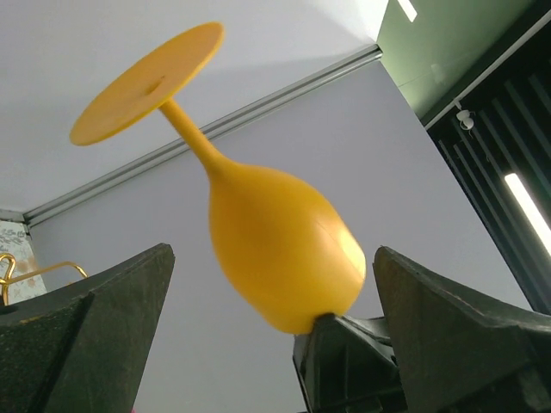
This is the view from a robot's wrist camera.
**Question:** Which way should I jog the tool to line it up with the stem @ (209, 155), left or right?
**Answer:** left

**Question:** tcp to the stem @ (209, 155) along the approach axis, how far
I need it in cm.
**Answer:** 4.7

